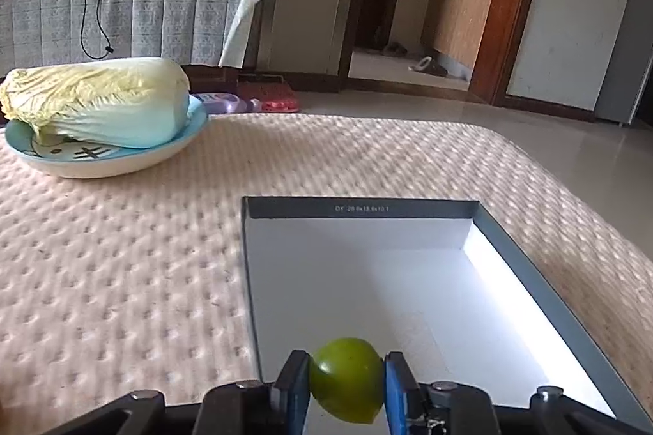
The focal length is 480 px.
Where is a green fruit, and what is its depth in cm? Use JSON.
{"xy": [347, 388], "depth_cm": 12.9}
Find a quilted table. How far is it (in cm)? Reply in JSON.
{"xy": [61, 266], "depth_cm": 27.2}
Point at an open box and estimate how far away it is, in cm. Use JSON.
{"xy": [413, 298], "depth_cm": 30.1}
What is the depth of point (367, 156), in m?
0.480
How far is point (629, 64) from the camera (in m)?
2.732
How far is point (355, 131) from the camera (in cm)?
53.9
